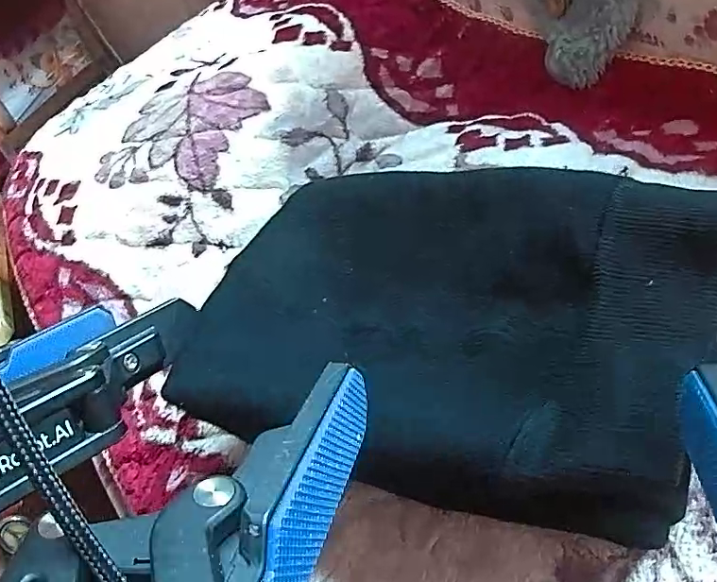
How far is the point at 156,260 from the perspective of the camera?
0.470m

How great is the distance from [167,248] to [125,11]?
1.060m

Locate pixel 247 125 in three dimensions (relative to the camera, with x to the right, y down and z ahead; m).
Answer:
(-0.103, -0.141, 0.496)

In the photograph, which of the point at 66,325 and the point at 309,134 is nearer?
the point at 66,325

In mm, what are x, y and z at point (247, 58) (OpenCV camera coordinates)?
(-118, -221, 536)

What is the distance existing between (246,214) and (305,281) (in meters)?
0.224

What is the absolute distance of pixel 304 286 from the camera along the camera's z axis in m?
0.282

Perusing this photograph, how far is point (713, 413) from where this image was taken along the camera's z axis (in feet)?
0.292

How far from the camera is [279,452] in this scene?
0.097 metres

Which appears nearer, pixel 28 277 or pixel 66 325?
pixel 66 325

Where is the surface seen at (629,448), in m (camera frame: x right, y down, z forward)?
(0.073, 0.046, 0.146)

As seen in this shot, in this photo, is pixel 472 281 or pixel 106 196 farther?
pixel 106 196

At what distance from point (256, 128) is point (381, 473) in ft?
1.213

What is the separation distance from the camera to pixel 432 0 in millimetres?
542

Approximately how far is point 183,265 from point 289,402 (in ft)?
0.923

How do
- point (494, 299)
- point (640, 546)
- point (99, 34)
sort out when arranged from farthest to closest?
point (99, 34)
point (494, 299)
point (640, 546)

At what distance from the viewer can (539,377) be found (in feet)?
0.622

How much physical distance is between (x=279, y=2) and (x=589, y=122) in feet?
1.312

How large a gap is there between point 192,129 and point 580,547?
0.454 m

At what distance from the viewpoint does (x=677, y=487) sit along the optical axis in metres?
0.140

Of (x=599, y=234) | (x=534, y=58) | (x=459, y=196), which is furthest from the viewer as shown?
(x=534, y=58)

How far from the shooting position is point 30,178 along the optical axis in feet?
1.823

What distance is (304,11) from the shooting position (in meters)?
0.559
